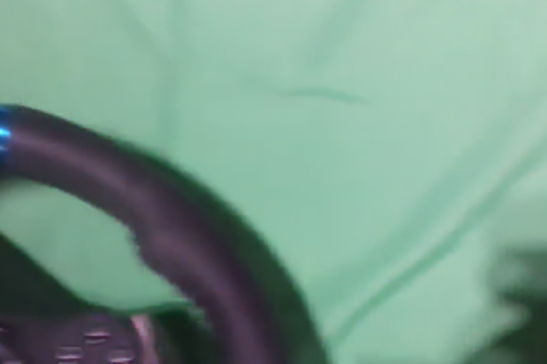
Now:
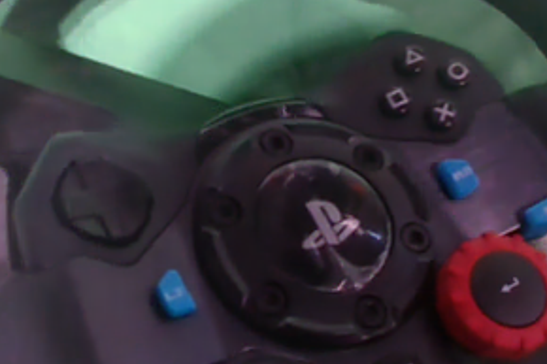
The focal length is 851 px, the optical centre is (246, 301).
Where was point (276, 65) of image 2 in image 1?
hidden
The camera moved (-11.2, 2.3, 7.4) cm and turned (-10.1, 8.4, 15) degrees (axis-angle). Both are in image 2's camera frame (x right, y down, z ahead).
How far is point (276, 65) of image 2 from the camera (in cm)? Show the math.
In image 1: hidden, so can't triangulate
Estimated depth ≈ 37.9 cm
